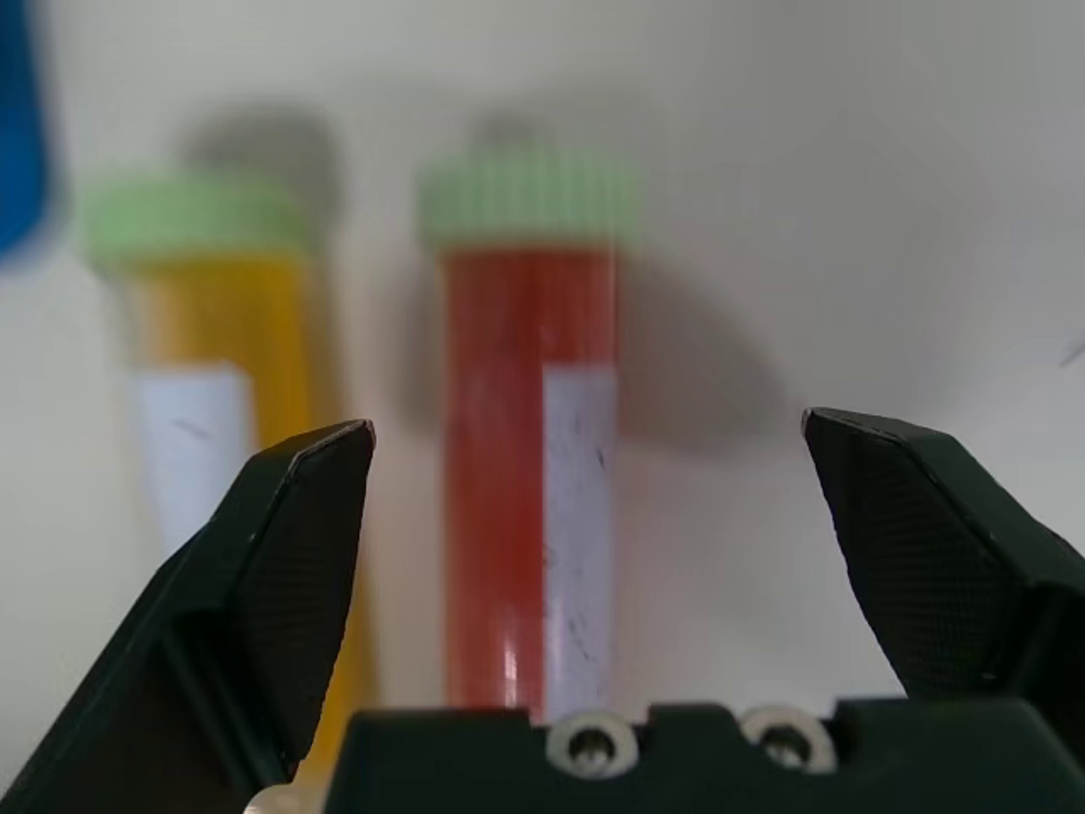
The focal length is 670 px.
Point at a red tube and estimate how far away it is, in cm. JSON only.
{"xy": [517, 509], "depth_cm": 10.4}
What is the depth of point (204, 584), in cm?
6.2
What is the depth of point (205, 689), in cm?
6.2
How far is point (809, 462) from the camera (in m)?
0.113
